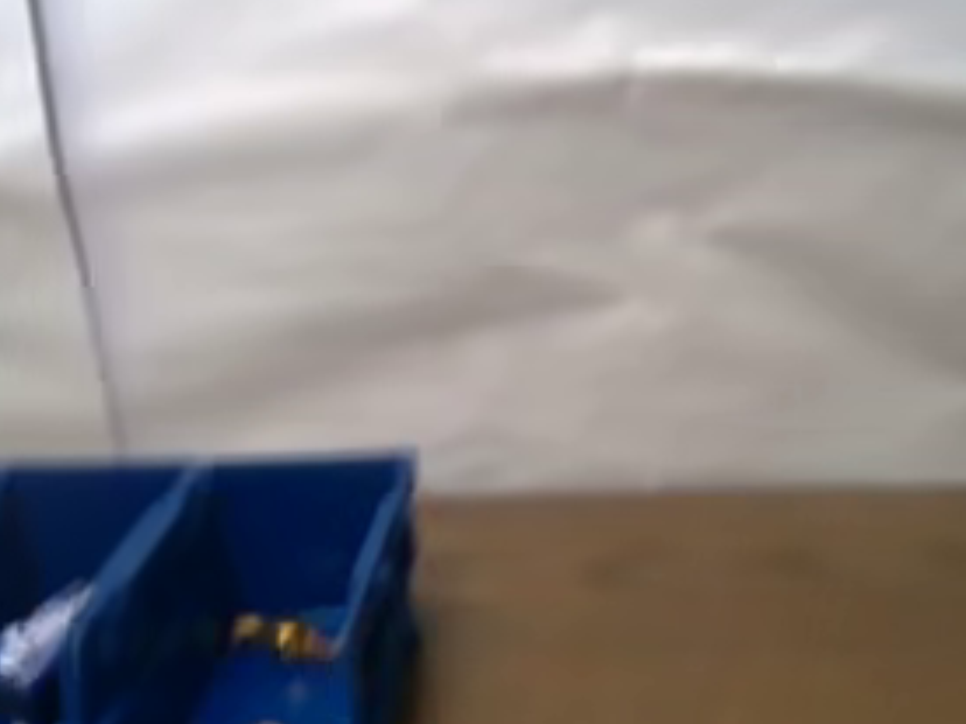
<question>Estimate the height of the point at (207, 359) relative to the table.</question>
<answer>Approximately 3.5 inches</answer>
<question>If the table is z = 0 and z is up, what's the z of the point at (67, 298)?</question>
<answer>Approximately 5.0 inches</answer>
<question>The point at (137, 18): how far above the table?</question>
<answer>Approximately 10.3 inches</answer>
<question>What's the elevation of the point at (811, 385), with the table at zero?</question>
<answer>Approximately 2.5 inches</answer>
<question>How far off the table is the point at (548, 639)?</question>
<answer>Approximately 0.0 inches</answer>
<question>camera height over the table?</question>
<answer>Approximately 10.8 inches</answer>
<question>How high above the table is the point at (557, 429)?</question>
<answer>Approximately 1.7 inches</answer>
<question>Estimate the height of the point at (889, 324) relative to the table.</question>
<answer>Approximately 3.7 inches</answer>
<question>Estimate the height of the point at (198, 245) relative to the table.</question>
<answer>Approximately 5.9 inches</answer>
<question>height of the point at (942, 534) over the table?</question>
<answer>Approximately 0.0 inches</answer>
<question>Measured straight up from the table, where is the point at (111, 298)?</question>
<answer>Approximately 4.9 inches</answer>
